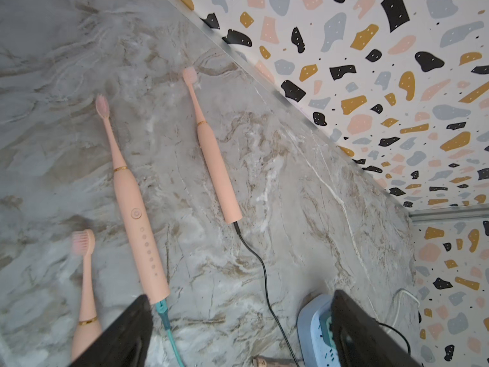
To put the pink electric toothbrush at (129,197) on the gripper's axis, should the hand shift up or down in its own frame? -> Down
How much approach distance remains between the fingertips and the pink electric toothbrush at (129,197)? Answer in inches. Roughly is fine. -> About 5in
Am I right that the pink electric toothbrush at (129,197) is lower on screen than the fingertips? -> No
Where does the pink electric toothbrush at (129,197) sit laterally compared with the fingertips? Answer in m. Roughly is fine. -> Left 0.11m
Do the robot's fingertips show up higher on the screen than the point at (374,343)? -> Yes
